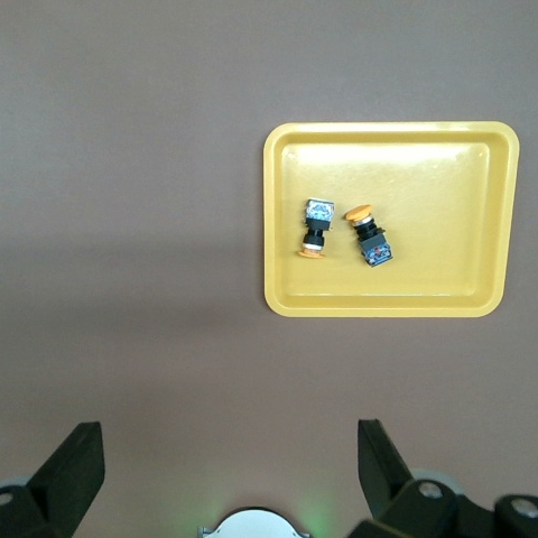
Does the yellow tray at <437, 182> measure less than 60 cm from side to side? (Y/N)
Y
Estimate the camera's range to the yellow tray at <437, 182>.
601 mm or so.
